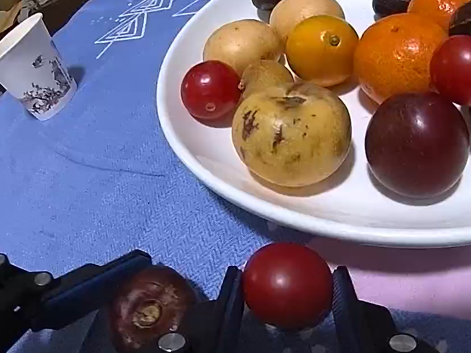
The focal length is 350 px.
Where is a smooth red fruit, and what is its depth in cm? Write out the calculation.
Pixel: (287, 284)
Endpoints: (242, 286), (332, 286)
Size in pixels = 332 - 242 = 90 px
Physical size: about 3.0 cm
Depth = focal length * physical size / size in pixels = 350 * 3.0 / 90 = 11.7 cm
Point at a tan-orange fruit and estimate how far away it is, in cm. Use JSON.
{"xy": [392, 56], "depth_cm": 13.3}
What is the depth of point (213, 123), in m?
0.169
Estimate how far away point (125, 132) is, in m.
0.217
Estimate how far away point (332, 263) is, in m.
0.137
